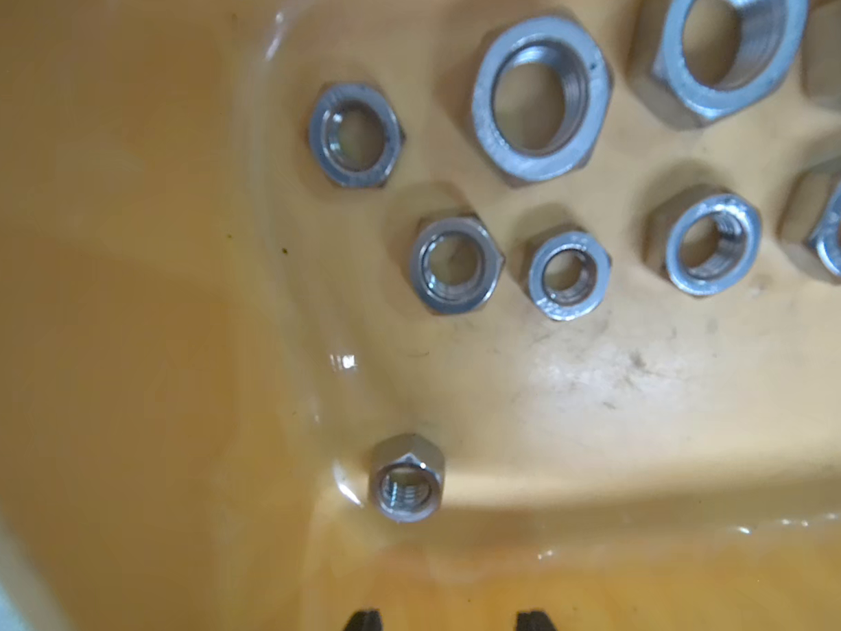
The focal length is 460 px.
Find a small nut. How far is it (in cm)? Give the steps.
Position in the image: (407, 481)
Edges: (371, 474), (443, 481)
Span in pixels = sqrt((443 - 371)^2 + (481 - 474)^2) = 72 px
Real span ≈ 2.0 cm
Distance from the camera = focal length * real span / span in pixels = 460 * 2.0 / 72 = 12.8 cm
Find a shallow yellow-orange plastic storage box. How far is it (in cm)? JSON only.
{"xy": [796, 490], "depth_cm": 14.0}
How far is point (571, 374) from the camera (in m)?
0.126
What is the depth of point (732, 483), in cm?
13.8
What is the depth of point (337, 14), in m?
0.096
